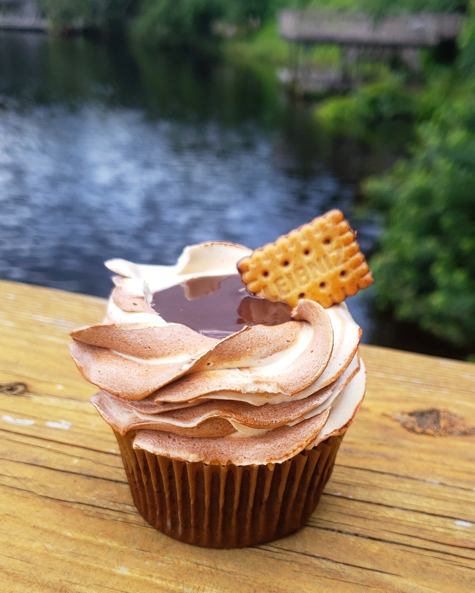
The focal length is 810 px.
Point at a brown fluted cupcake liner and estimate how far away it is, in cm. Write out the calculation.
Position in the image: (227, 495)
Opposite edges: (133, 495), (320, 493)
Apparent size = sqrt((320 - 133)**2 + (495 - 493)**2) = 187 px
Real size ~ 5.6 cm
Distance = focal length * real size / apparent size = 810 * 5.6 / 187 = 24.3 cm
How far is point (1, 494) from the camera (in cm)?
24.8
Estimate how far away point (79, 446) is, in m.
0.272
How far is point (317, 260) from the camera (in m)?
0.250
